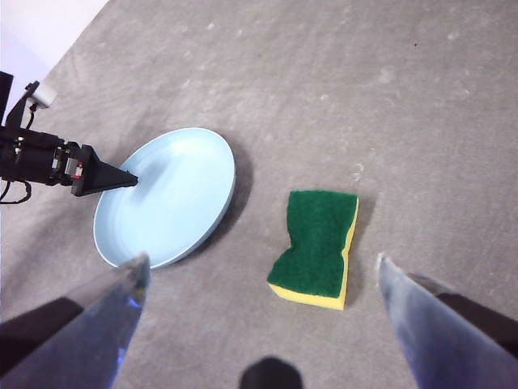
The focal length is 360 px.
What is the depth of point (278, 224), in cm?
39.1
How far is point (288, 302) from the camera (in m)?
0.342
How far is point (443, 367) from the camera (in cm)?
8.1
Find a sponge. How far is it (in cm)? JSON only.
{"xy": [315, 245], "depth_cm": 32.2}
